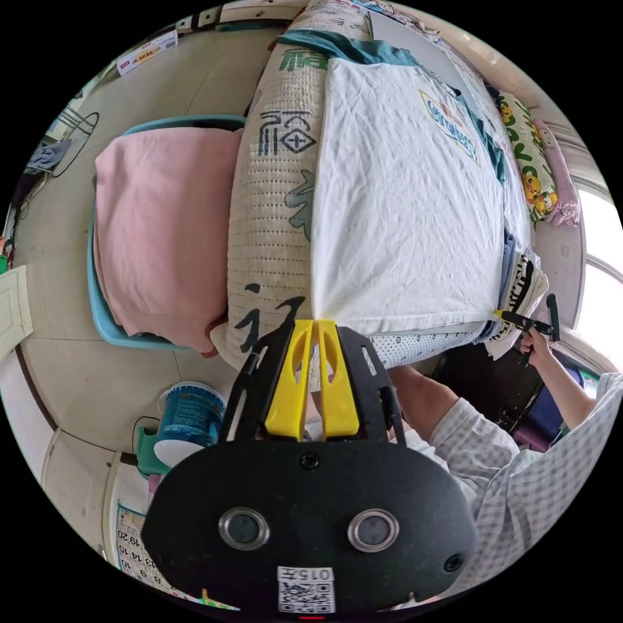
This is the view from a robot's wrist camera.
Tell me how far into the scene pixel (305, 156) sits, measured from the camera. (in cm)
roughly 20.1 cm
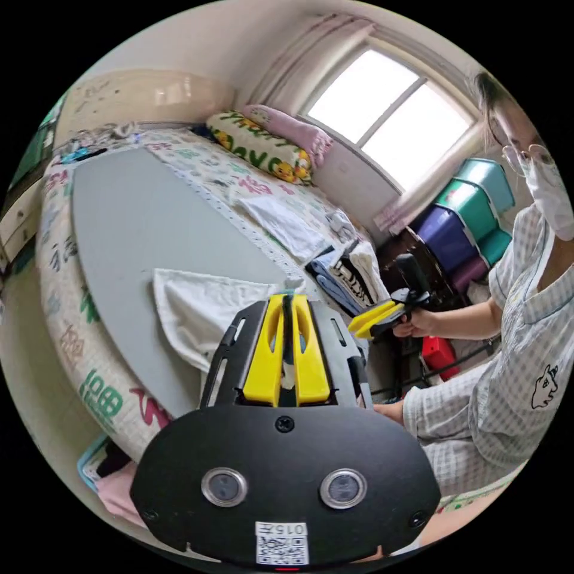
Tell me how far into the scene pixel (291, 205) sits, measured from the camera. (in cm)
roughly 117.7 cm
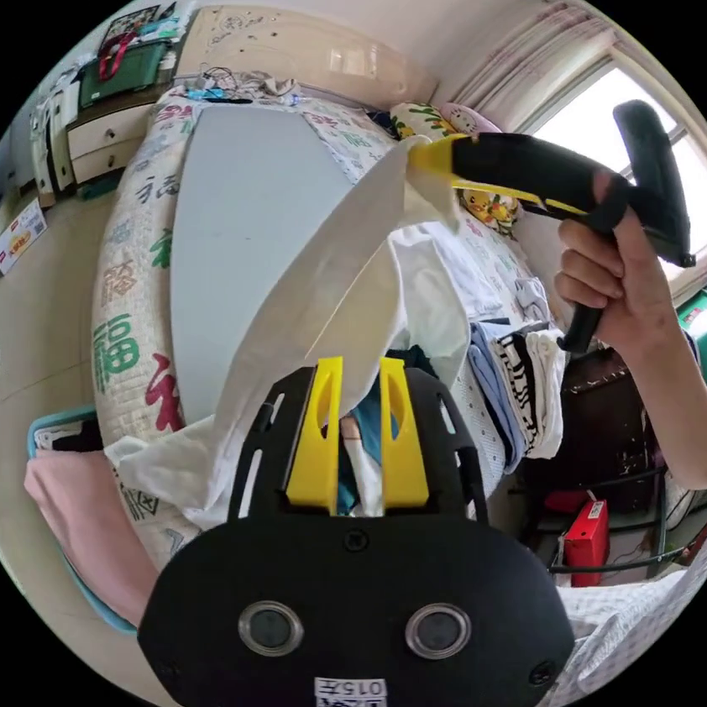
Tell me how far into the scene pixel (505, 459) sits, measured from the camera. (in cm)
roughly 61.7 cm
